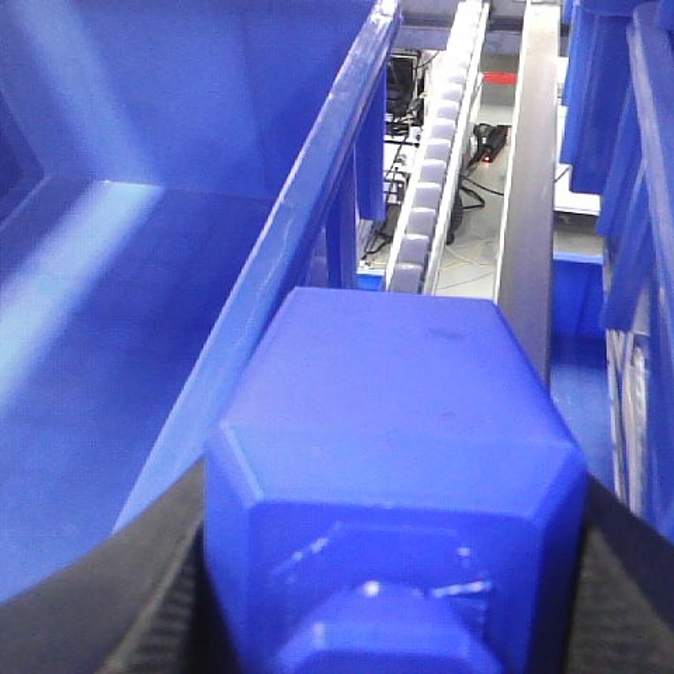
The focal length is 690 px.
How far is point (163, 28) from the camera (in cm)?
49.3
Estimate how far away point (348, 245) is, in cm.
39.9
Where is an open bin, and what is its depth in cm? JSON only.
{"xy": [83, 281], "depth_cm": 51.0}
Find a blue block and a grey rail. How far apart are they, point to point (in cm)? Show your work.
Blue block: at (391, 381), depth ≈ 10.2 cm
Grey rail: at (531, 169), depth ≈ 58.3 cm
Difference across the image ≈ 17.9 cm
Depth difference = 58.3 - 10.2 = 48.1 cm
Distance = sqrt(difference across the image^2 + depth difference^2) = sqrt(17.9^2 + 48.1^2) = 51.3 cm
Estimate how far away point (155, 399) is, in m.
0.429
